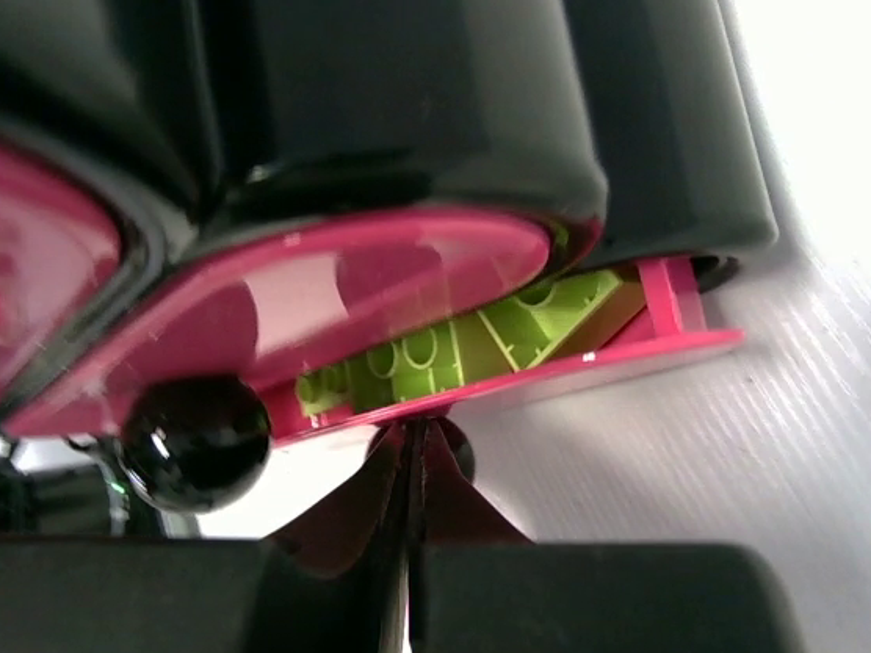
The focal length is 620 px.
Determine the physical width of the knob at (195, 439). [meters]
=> 0.029 meters.
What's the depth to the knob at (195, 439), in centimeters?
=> 11.7 centimeters.
